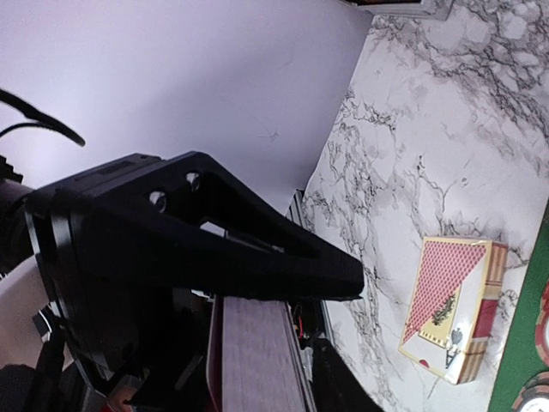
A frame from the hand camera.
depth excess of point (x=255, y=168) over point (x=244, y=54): 5.0 in.
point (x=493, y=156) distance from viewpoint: 6.4 in.
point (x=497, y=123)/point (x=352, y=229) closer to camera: Point (x=497, y=123).
